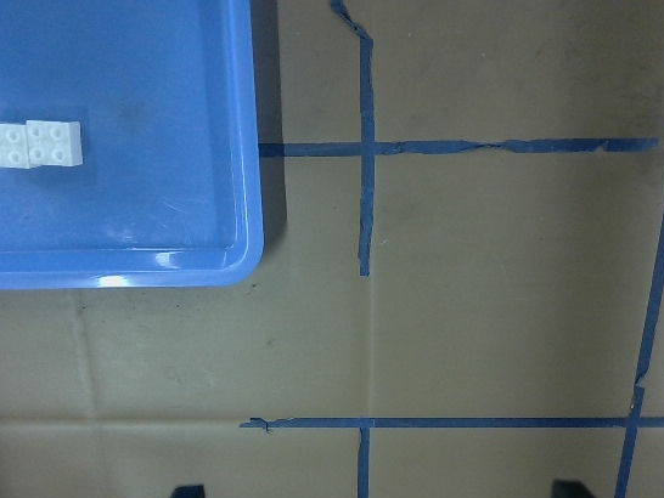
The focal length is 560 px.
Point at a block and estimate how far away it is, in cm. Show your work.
Location: (54, 140)
Endpoints: (54, 122), (54, 164)
Apparent span = 164 − 122 = 42 px
Real span ≈ 3.1 cm
Distance = focal length × real span ÷ apparent span = 560 × 3.1 ÷ 42 = 41.3 cm
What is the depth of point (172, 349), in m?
0.487
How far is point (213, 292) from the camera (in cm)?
47.1
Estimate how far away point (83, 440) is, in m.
0.517
